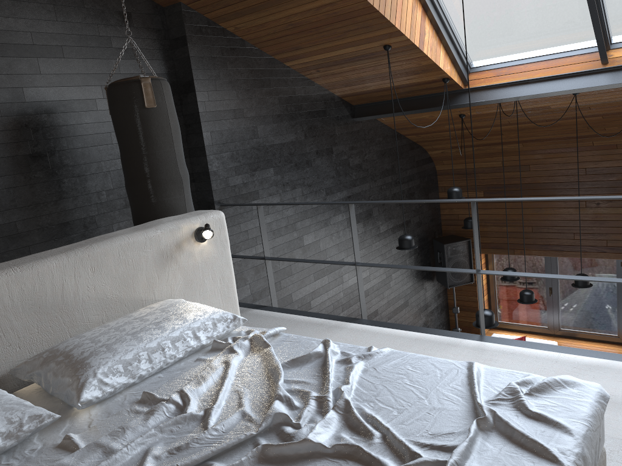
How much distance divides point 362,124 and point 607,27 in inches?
111

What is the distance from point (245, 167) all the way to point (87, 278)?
9.20 ft

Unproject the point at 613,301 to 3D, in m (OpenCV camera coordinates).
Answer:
(4.36, 1.00, 7.76)

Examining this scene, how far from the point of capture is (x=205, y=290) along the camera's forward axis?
2.93 metres

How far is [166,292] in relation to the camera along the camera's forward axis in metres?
2.74

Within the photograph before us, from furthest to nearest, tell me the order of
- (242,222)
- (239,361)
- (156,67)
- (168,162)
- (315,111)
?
1. (315,111)
2. (242,222)
3. (156,67)
4. (168,162)
5. (239,361)

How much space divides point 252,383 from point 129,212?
276 cm

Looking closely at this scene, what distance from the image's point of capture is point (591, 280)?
310 cm

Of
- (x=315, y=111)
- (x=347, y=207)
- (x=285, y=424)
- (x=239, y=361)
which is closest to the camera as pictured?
(x=285, y=424)

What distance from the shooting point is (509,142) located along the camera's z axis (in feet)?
24.0

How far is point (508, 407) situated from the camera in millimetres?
1577

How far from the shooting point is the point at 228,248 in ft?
10.0

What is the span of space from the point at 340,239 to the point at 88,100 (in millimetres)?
3251

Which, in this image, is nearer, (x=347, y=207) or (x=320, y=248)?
(x=320, y=248)

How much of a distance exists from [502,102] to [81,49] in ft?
14.1

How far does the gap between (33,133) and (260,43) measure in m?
2.27

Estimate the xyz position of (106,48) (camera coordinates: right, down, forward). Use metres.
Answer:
(-1.56, -1.41, 4.12)

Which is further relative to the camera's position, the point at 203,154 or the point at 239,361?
the point at 203,154

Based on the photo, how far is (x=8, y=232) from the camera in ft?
11.7

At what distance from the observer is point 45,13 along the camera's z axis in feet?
12.3

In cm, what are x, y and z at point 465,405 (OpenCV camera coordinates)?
(46, 52, 162)

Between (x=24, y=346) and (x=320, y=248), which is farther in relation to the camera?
(x=320, y=248)

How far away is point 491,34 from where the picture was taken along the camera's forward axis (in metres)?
5.23
